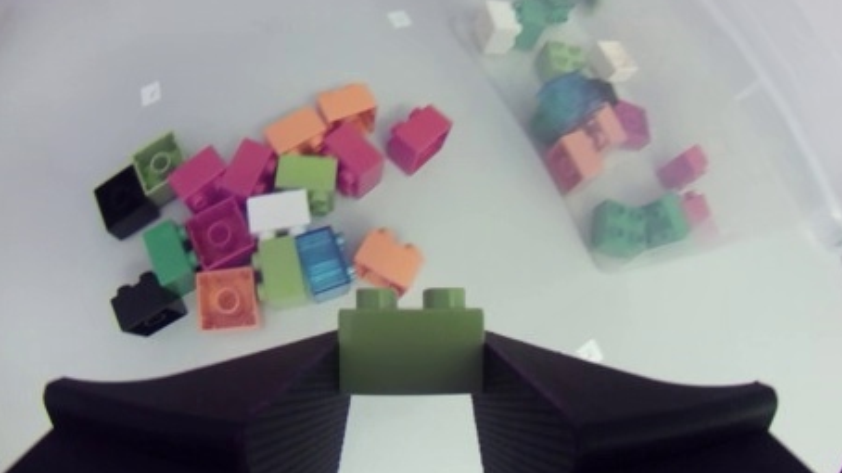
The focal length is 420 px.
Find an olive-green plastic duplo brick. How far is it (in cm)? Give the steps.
Location: (412, 327)
Edges: (338, 340), (483, 340)
Apparent size = 483 - 338 = 145 px
Real size ≈ 3.3 cm
Depth = focal length * real size / apparent size = 420 * 3.3 / 145 = 9.6 cm
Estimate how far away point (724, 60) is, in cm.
11.0
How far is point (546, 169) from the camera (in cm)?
28.1
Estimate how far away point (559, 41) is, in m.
0.206
